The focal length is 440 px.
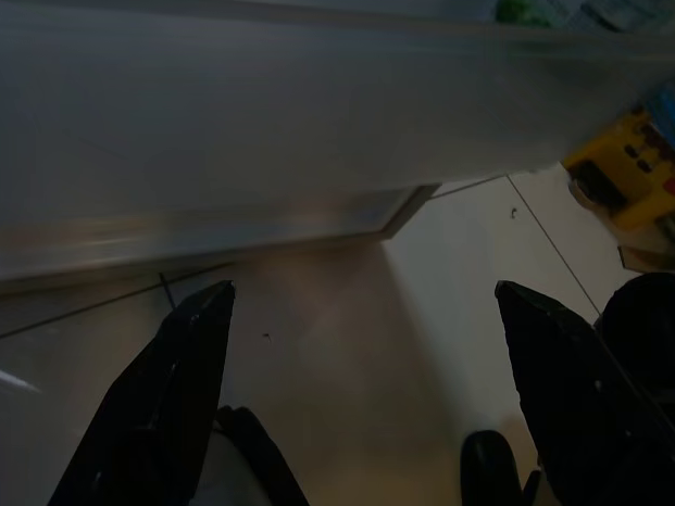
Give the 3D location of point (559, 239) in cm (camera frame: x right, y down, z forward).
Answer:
(40.9, -2.5, 81.2)

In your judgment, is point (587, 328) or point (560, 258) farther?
point (560, 258)

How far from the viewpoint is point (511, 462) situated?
577 mm

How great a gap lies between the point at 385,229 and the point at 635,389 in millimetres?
524

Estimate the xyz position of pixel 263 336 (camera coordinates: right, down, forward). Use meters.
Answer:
(-0.090, 0.101, 0.540)

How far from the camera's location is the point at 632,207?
847 mm

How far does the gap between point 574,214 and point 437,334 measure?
434mm

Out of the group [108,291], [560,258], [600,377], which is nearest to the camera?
[600,377]

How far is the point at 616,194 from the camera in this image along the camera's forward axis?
866mm

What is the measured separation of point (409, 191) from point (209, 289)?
43.9 cm

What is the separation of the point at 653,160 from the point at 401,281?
53.3 centimetres

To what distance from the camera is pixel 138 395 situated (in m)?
0.071

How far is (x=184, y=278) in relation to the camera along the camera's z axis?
0.532 m

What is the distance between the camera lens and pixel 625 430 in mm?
65

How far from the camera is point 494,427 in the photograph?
0.611 metres

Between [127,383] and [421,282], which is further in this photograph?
[421,282]

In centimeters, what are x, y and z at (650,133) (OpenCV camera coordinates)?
(54.6, -21.0, 76.6)

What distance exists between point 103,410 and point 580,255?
2.913 feet

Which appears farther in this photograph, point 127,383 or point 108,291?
point 108,291

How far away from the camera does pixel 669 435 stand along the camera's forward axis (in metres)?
0.063

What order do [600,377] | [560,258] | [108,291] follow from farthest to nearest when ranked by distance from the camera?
1. [560,258]
2. [108,291]
3. [600,377]

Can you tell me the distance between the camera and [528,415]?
95mm

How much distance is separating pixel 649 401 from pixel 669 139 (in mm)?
865
